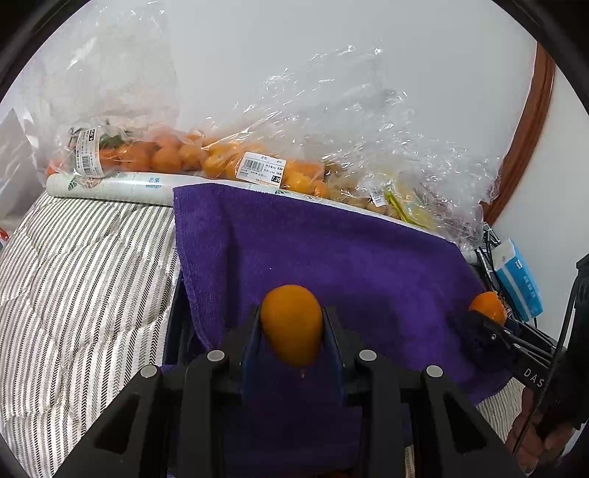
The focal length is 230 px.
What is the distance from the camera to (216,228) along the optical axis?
15.8 centimetres

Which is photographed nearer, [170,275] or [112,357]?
[112,357]

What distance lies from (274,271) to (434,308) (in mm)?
178

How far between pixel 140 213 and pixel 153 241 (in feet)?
0.155

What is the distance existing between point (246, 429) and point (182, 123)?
35.2cm

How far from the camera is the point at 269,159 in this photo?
25.2cm

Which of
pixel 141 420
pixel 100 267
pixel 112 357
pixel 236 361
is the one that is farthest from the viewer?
pixel 100 267

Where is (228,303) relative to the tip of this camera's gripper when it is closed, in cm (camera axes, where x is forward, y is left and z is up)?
(1.3, 4.1, 0.3)

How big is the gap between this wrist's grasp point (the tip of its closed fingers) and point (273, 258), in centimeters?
7.1

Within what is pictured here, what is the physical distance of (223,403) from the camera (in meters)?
0.064

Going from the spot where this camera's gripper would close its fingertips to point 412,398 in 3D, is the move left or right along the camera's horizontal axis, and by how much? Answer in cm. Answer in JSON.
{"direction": "right", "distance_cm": 4.4}

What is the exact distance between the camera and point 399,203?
0.885 ft

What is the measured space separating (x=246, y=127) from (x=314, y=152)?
0.096 m

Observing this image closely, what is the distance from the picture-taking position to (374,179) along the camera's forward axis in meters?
0.270

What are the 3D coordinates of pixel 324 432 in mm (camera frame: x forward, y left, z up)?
(103, -20, -105)

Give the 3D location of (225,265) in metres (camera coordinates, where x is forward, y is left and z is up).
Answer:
(0.151, 0.045, -0.007)

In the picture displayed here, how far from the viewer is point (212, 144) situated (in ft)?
0.861

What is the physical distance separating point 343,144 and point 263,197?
0.534ft

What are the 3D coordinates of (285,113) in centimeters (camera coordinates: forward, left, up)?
(24.9, 0.6, 18.1)

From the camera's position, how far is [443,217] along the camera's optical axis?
0.271 m

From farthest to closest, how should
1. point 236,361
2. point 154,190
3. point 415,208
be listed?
point 415,208 > point 154,190 > point 236,361

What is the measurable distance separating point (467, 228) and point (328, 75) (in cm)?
28.4

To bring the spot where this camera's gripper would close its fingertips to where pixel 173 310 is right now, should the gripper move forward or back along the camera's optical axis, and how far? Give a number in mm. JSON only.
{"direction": "back", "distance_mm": 27}

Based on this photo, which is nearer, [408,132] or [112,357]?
[112,357]

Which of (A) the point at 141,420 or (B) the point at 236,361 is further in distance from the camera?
(B) the point at 236,361

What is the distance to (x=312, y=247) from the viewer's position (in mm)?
214

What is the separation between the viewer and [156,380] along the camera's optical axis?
0.197 feet
